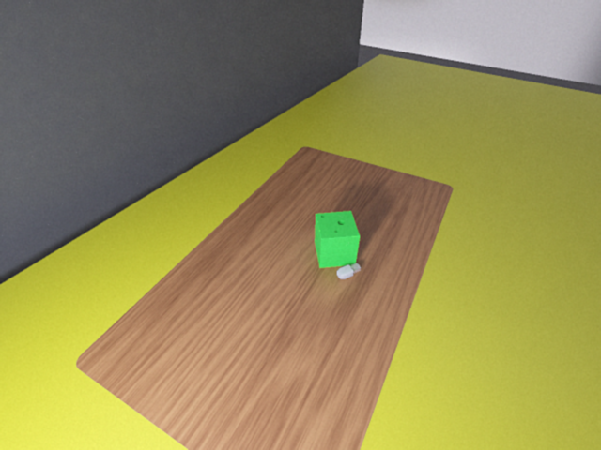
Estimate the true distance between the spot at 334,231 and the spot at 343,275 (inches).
2.8 inches
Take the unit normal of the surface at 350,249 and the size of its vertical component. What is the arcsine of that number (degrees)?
0 deg
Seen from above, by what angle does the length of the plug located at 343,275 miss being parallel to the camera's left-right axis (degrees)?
27 deg
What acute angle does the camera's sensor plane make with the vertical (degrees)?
43 deg
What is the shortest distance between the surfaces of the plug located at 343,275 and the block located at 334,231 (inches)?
0.2 inches
